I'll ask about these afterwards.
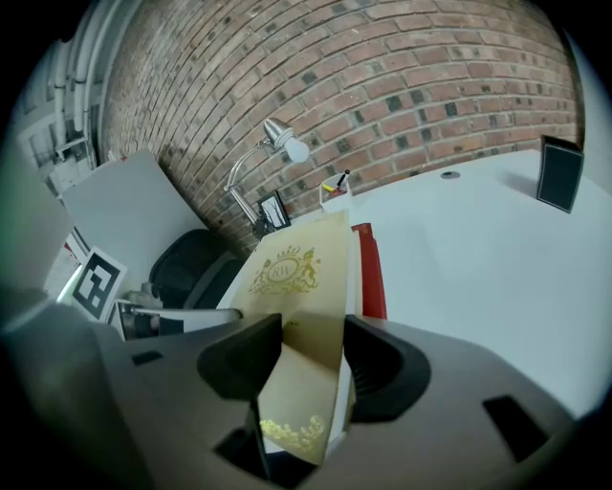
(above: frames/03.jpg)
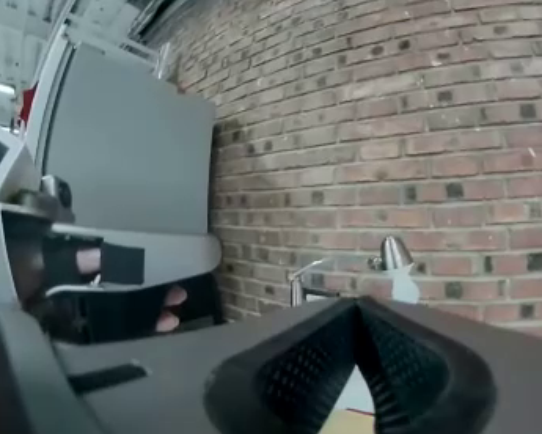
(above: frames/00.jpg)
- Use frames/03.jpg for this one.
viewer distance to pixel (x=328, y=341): 84 mm
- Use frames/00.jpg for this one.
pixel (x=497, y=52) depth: 301 mm
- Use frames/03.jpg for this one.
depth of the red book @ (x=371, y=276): 164 mm
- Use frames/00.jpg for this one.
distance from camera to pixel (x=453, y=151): 405 mm
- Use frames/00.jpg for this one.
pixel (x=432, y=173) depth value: 439 mm
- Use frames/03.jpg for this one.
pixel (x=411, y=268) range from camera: 194 mm
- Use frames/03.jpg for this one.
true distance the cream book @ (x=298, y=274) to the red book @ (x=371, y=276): 93 mm
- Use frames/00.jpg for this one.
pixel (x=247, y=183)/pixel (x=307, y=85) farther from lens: Pixel (x=247, y=183)
